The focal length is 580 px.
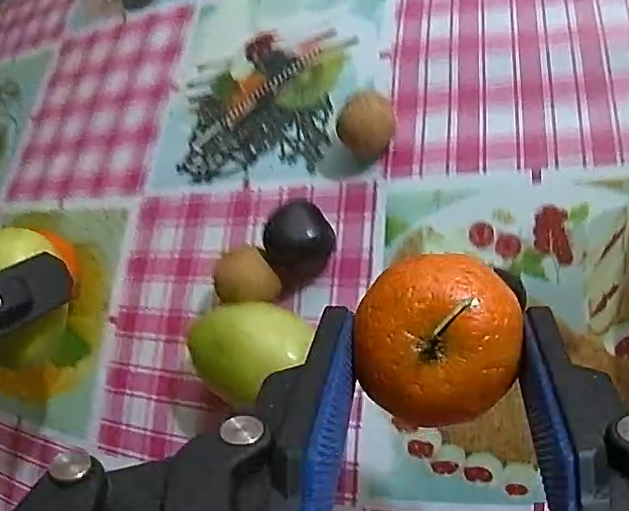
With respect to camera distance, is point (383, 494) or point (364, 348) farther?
point (383, 494)

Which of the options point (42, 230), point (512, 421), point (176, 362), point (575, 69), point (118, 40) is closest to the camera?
point (512, 421)

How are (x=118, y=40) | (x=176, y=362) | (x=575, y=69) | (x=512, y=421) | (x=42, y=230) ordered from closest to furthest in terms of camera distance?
(x=512, y=421)
(x=575, y=69)
(x=176, y=362)
(x=42, y=230)
(x=118, y=40)

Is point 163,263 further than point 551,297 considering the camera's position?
Yes

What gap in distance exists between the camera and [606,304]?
0.17 m

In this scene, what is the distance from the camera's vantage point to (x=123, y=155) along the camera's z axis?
28.4 centimetres

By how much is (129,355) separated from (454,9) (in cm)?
21.0

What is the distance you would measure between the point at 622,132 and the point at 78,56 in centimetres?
32.1

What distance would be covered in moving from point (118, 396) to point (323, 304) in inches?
4.10

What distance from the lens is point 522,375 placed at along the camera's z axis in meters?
0.11

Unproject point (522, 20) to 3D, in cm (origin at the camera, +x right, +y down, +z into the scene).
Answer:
(8.6, -9.9, 21.5)

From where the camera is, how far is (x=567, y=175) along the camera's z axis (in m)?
0.19

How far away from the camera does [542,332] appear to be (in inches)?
3.99

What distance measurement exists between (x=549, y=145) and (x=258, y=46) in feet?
0.50

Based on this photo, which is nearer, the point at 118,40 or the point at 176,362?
the point at 176,362

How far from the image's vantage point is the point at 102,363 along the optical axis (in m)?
0.25

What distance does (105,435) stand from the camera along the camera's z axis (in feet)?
0.76

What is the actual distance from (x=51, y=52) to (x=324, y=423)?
0.36 meters

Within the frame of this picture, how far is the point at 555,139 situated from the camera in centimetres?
19.4

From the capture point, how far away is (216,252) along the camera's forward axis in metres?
0.24

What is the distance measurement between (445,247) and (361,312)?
9.4 centimetres

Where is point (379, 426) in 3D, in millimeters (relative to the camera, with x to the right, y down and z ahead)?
(20, 59, 189)

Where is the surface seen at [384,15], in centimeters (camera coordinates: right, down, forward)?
(3.0, -11.0, 24.6)
